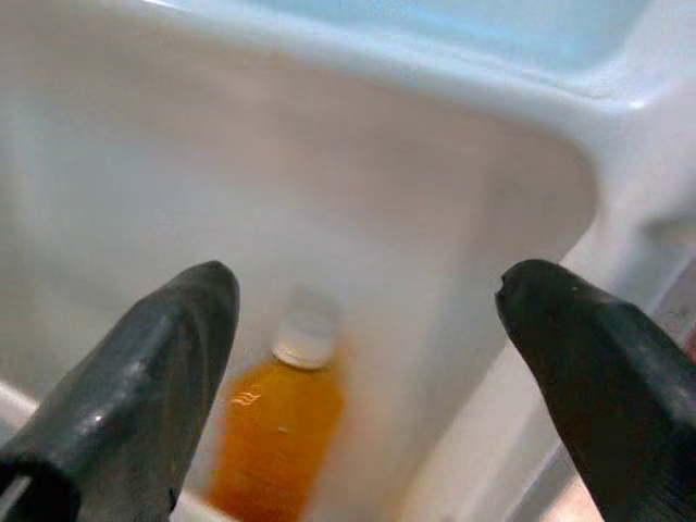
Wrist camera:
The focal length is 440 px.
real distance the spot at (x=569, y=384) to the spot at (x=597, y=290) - 1.7 cm
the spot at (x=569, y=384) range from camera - 7.5 cm
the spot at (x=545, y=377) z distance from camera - 8.3 cm
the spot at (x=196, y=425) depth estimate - 7.3 cm
